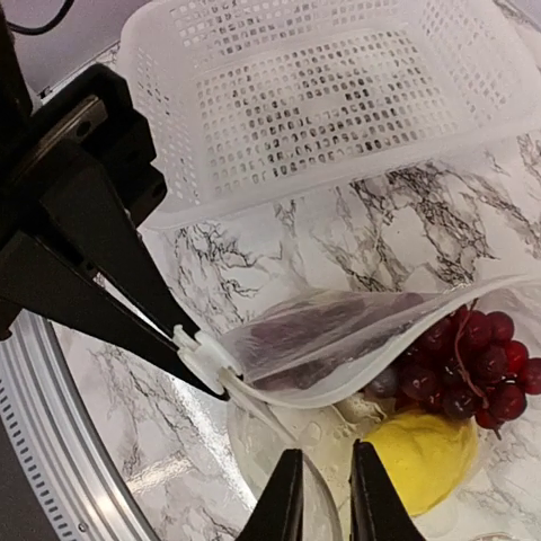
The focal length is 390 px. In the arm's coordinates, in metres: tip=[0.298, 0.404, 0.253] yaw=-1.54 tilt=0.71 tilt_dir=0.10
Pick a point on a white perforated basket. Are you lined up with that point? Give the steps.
White perforated basket: at (327, 102)
Going straight down, the gripper lands at: (333, 396)
Gap right in the picture ≈ -0.001 m
Gap up in the picture ≈ 0.289 m
Picture right, in the arm's axes = (cos(yaw), sin(yaw)) = (cos(-1.54), sin(-1.54)) = (0.031, -1.000)
Picture up, in the arm's axes = (-sin(yaw), cos(yaw)) = (1.000, 0.031)
Move = gap right × picture right + gap up × picture up = -0.001 × (0.031, -1.000) + 0.289 × (1.000, 0.031) = (0.289, 0.010) m
Goal = tip + move = (0.298, 0.404) + (0.289, 0.010) = (0.587, 0.414) m
Length of the move = √(0.289² + 0.010²) = 0.289 m
Lined up (within 0.02 m)? 0.289 ≥ 0.02, so no
